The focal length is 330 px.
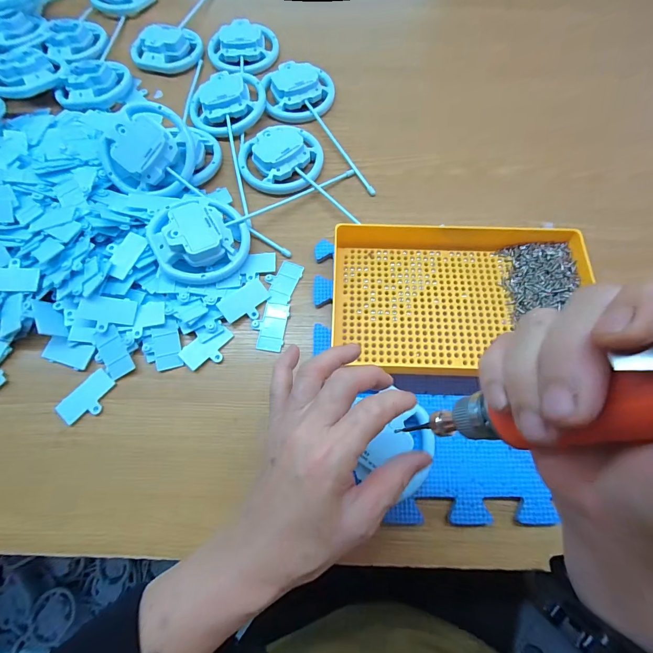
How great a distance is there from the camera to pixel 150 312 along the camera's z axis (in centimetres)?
33.7

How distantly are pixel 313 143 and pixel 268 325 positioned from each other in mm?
250

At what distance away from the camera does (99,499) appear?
291mm

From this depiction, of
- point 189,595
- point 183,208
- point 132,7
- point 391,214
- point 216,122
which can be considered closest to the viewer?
point 189,595

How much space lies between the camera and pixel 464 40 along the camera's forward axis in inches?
25.72

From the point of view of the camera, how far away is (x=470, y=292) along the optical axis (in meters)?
0.336

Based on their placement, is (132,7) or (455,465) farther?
(132,7)

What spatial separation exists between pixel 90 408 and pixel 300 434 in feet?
0.783

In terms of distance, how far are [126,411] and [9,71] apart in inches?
19.93

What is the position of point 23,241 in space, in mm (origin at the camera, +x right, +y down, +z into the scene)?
(-324, -91, 356)

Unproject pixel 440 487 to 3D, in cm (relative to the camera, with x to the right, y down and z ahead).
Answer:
(9.6, 13.5, 28.0)

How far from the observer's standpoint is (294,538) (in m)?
0.174

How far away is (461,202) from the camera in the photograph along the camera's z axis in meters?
0.408

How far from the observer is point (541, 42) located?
0.609 metres

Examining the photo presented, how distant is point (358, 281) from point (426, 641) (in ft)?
1.076

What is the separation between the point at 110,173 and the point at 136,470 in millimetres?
328

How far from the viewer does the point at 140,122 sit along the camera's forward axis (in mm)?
367

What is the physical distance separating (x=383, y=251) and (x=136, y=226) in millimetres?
274

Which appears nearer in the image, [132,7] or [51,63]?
[51,63]

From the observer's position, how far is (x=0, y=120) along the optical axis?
448 millimetres

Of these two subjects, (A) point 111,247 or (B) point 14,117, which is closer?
(A) point 111,247

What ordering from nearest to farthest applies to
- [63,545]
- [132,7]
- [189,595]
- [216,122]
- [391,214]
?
[189,595]
[63,545]
[391,214]
[216,122]
[132,7]

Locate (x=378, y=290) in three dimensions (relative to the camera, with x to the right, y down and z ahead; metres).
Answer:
(0.053, -0.036, 0.339)
